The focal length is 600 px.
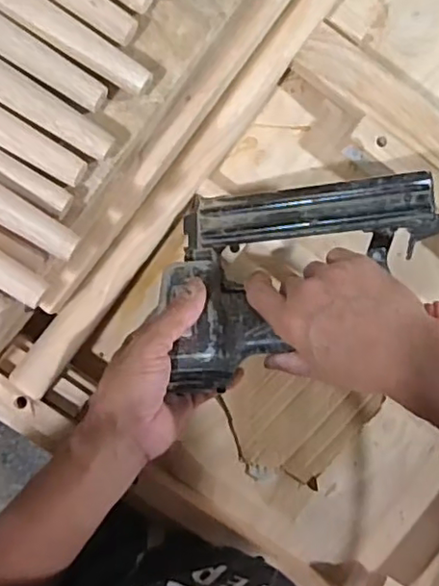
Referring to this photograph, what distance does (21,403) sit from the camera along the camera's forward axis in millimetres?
490

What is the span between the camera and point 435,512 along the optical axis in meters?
0.586

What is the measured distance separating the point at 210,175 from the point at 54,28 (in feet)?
0.665

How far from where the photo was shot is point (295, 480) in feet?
1.876

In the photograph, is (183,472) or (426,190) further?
(183,472)

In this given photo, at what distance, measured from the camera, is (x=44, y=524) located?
16.55 inches

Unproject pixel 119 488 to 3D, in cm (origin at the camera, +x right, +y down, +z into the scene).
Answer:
(-7.7, 15.1, 45.7)

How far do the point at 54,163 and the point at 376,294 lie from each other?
23.0 cm

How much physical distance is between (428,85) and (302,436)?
0.370 metres

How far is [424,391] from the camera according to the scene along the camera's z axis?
371 mm

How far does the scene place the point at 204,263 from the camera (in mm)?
502

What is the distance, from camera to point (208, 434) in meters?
0.562

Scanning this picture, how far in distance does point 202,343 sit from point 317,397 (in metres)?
0.161

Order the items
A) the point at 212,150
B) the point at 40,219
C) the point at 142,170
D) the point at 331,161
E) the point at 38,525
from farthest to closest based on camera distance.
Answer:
the point at 331,161
the point at 212,150
the point at 142,170
the point at 38,525
the point at 40,219

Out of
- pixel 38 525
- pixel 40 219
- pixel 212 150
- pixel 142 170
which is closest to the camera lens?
pixel 40 219

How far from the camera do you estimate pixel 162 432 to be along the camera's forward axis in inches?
18.34

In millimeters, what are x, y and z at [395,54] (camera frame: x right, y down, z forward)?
(173, -234, 600)

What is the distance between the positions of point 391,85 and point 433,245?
0.531 feet

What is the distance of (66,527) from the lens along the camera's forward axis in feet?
1.403

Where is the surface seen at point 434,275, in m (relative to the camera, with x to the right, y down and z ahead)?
(0.220, -0.017, 0.610)

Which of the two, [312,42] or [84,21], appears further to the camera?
[312,42]

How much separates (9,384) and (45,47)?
0.828ft

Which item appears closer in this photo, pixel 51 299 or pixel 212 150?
pixel 51 299
